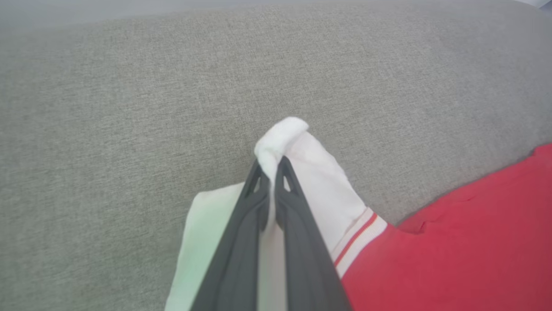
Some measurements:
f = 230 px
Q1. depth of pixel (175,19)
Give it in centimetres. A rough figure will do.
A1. Somewhere near 21 cm.

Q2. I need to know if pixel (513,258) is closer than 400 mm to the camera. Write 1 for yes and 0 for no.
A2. 1

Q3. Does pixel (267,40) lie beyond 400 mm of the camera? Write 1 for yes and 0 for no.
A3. 0

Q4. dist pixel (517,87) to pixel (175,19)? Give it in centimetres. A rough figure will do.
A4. Around 41 cm.

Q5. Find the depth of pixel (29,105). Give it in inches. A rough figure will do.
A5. I'd say 6 in.

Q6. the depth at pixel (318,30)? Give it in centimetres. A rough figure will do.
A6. I'd say 23 cm.

